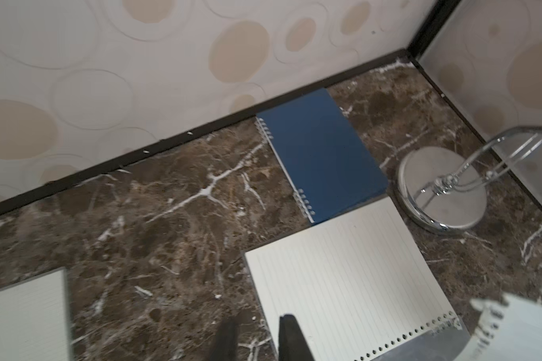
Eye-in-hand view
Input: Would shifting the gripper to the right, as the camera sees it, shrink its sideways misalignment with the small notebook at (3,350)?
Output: no
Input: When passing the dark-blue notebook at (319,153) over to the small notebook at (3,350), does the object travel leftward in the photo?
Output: yes
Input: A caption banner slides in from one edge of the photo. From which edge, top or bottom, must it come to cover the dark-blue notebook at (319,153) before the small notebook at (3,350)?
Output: top
